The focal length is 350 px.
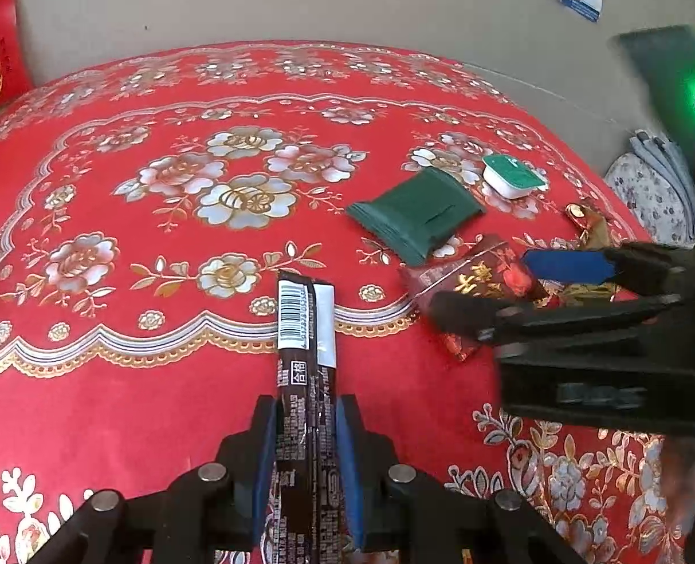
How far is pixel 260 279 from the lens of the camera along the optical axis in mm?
162

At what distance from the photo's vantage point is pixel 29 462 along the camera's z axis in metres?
0.082

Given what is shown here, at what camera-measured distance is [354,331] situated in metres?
0.153

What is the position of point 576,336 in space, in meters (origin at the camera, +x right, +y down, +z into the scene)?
(0.065, 0.013, 0.084)

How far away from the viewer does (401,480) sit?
2.85 inches

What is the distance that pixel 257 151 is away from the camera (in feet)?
0.774

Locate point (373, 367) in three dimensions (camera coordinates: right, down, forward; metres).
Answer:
(0.011, 0.035, 0.143)

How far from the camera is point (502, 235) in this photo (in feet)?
0.725

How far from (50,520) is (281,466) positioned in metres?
0.096

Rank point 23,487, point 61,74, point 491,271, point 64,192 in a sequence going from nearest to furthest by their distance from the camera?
1. point 23,487
2. point 491,271
3. point 64,192
4. point 61,74

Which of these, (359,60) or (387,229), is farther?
(359,60)

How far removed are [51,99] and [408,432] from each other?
0.571 metres

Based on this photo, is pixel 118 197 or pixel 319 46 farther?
pixel 319 46

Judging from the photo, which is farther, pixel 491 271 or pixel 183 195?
pixel 183 195

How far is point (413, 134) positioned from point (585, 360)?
10.56 inches

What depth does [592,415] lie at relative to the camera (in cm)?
7.2

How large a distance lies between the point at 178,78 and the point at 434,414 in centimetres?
43.1

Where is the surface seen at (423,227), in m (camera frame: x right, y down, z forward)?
(0.042, -0.031, 0.191)

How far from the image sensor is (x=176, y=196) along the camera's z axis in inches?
7.57

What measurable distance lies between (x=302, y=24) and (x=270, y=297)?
0.577 m

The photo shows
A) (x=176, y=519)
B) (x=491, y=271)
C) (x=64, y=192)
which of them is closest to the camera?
(x=176, y=519)

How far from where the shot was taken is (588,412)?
0.073 metres

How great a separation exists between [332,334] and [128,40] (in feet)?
2.037
